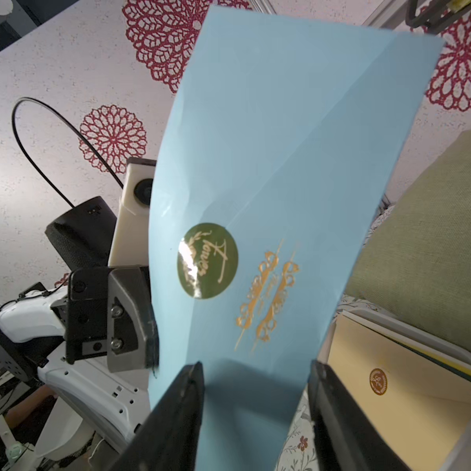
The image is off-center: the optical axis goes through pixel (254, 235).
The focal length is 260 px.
### Give the cream envelope's location relative to the fingertip point as (x, y, z) in m; axes follow the camera with x right, y down, z forward.
(0.176, 0.131, 0.225)

### Suppose the fingertips of the gripper sit at the origin. Along the camera axes, x right, y down, z forward, where is the dark green round seal, in m?
(-0.020, -0.039, 0.012)

